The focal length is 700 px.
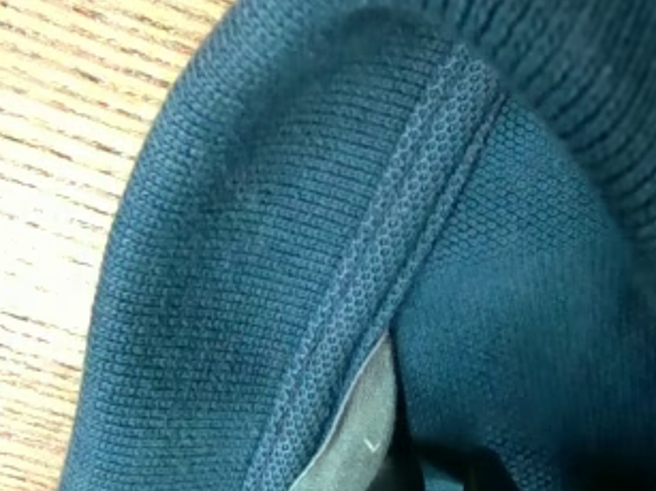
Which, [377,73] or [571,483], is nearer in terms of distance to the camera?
[377,73]

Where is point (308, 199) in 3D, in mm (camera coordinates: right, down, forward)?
(-2, -5, 84)

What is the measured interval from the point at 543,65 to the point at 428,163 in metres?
0.035

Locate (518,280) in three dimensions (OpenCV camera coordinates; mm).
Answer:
(25, 5, 87)

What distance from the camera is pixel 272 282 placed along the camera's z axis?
3.53 inches

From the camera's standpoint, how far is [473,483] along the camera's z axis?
0.262 feet

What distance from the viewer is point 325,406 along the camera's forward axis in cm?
9.5

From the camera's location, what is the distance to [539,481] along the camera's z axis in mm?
97

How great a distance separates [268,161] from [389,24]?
0.021 metres

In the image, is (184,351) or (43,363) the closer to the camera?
(184,351)

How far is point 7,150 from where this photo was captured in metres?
0.099

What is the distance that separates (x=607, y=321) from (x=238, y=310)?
0.157ft

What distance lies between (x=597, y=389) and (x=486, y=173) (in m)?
0.035

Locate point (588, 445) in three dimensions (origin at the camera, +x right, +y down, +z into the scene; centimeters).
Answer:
(3.7, 2.8, 9.4)

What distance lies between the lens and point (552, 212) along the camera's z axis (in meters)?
0.082

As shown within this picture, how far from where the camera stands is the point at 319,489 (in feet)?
0.322

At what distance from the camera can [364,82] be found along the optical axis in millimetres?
75

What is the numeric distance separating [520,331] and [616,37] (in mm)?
53

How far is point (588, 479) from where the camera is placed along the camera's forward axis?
9.6 centimetres
